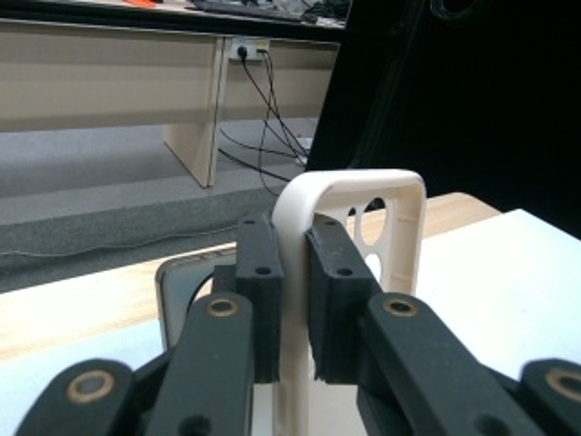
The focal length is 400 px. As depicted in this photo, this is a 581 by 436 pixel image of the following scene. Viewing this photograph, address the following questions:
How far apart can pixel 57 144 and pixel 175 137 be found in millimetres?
614

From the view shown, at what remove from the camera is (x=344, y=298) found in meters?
0.08

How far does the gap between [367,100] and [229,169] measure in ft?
2.77

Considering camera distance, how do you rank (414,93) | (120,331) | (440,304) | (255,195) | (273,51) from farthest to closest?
1. (255,195)
2. (273,51)
3. (414,93)
4. (440,304)
5. (120,331)

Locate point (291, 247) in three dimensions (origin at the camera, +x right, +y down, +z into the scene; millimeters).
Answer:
(0, 8, 105)

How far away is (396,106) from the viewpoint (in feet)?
4.76

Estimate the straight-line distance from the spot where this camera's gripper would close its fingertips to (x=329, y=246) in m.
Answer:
0.02

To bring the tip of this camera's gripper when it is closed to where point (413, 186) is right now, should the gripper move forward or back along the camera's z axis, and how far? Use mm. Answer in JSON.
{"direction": "forward", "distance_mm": 47}

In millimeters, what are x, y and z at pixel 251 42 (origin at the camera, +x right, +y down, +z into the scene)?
(-155, -685, 1530)

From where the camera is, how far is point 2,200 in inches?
58.31

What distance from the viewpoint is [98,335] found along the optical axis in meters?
0.31

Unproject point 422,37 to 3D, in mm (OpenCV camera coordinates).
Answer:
(427, -592, 1330)

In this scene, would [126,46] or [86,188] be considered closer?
[126,46]

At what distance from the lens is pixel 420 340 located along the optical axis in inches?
2.55

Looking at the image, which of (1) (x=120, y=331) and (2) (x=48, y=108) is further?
(2) (x=48, y=108)

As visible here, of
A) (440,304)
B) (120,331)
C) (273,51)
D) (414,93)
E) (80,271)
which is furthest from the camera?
(273,51)

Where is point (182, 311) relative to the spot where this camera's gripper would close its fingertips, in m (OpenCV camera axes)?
(-0.051, 0.037, 0.071)

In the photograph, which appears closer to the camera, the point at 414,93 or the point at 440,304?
the point at 440,304

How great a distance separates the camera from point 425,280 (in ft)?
1.50

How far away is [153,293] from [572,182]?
1.15 m

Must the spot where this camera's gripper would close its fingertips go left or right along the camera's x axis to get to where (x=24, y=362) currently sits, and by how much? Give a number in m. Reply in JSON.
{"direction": "left", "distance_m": 0.198}

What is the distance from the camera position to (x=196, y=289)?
0.19 m

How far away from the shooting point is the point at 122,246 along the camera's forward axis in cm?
140.1

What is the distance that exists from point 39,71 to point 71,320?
1.25 metres

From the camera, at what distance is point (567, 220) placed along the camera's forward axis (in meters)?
1.13

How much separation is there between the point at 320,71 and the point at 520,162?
3.070ft

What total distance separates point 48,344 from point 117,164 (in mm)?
1756
